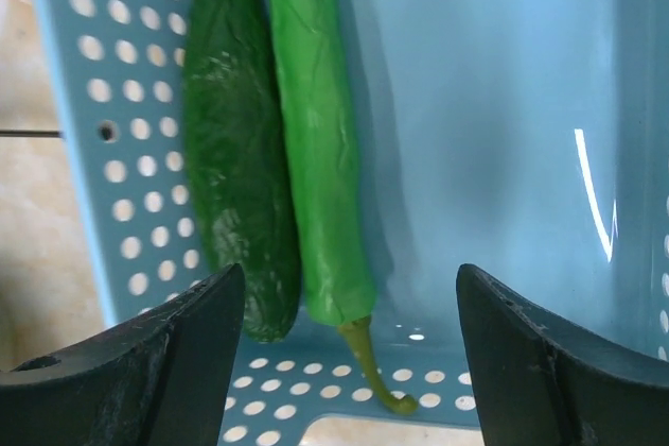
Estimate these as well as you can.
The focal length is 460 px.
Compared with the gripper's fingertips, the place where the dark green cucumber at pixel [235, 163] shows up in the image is higher.
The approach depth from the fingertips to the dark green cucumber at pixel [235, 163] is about 2.3 inches.
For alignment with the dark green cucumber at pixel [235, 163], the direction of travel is left.
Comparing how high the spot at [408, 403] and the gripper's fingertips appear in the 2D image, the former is lower.
